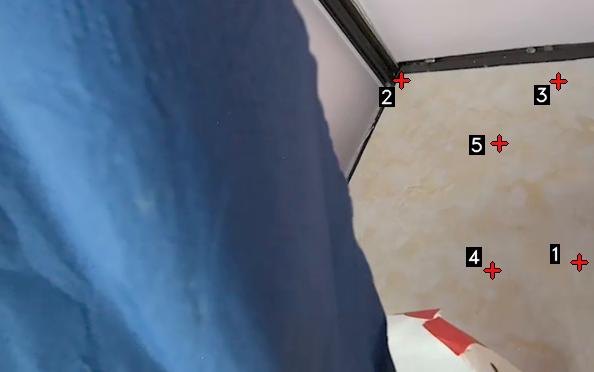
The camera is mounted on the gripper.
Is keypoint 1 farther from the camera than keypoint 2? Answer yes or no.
No.
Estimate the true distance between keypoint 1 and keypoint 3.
9.8 inches.
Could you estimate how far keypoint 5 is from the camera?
25.0 inches.
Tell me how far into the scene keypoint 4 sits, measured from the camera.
21.5 inches.
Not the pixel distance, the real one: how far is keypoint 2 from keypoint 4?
15.6 inches.
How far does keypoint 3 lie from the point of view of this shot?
24.5 inches.
